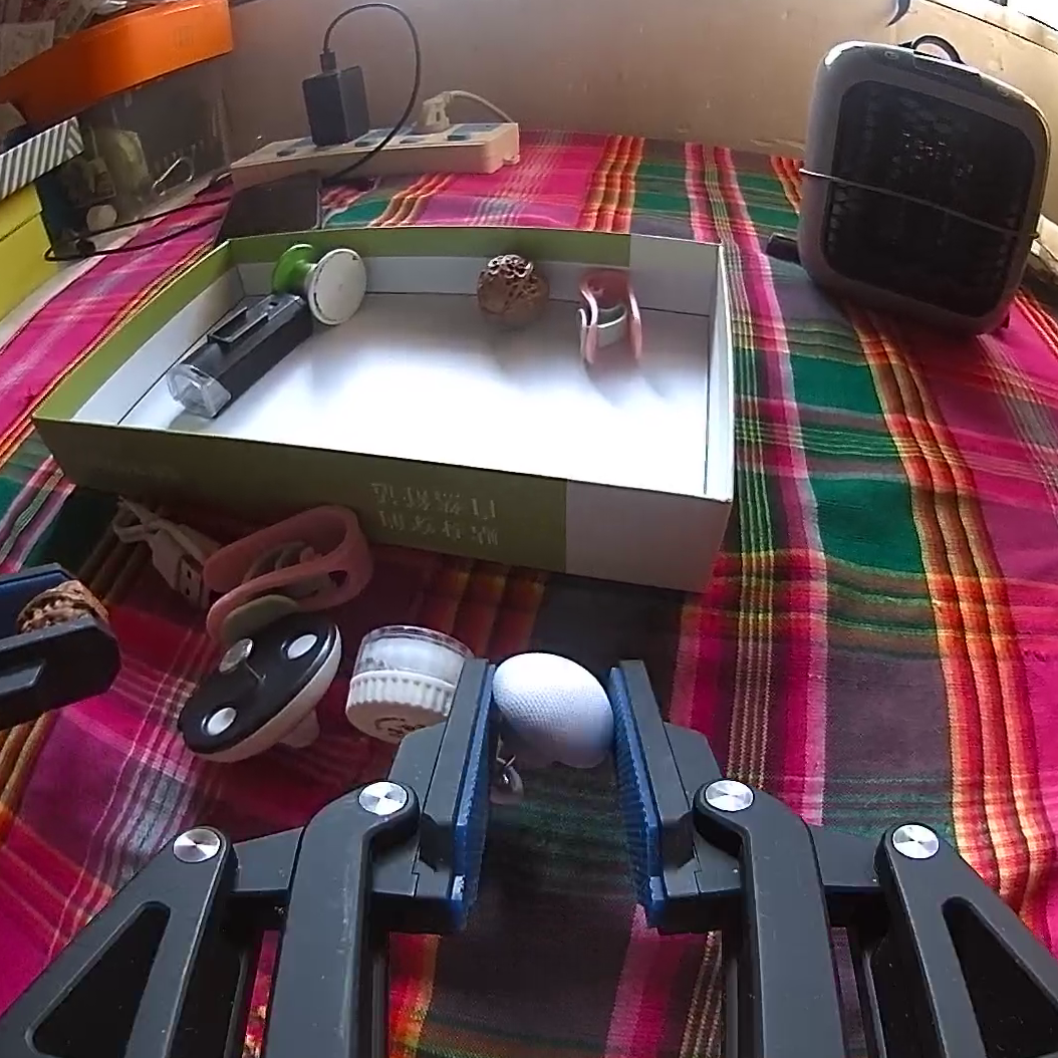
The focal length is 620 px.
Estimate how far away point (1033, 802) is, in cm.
11.0
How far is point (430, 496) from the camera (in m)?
0.151
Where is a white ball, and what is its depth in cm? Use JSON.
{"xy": [553, 709], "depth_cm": 10.7}
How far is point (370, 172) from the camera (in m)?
0.420
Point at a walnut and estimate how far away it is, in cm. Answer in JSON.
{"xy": [514, 292], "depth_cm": 22.7}
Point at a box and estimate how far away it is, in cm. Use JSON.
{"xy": [464, 437], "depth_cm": 20.3}
